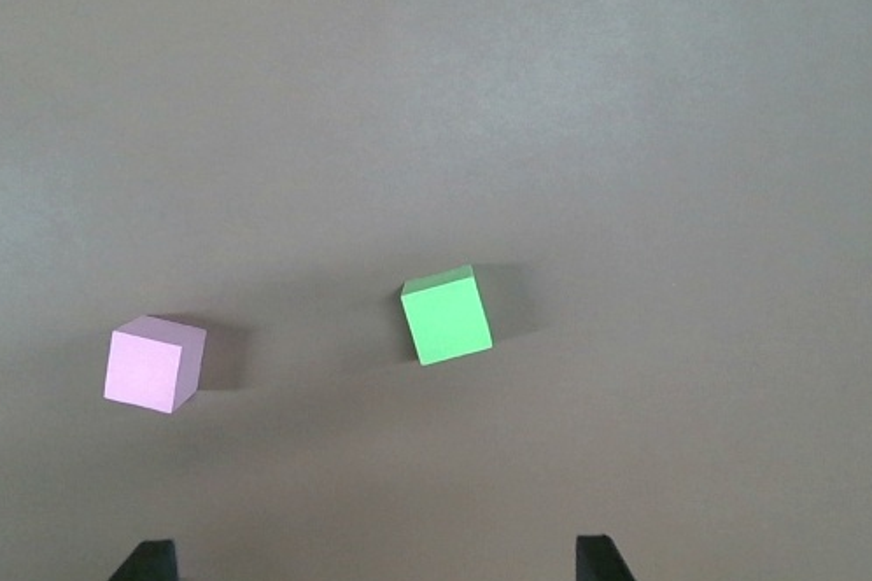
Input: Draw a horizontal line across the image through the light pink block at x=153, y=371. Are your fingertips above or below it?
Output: Below.
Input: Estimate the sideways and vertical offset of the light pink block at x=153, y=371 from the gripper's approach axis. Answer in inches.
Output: 8.2 inches to the left, then 1.7 inches down.
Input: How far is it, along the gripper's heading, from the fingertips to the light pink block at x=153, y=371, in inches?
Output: 15.4 inches.
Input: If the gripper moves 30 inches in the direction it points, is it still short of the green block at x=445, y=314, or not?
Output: No.
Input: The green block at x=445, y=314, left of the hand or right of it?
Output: Right.
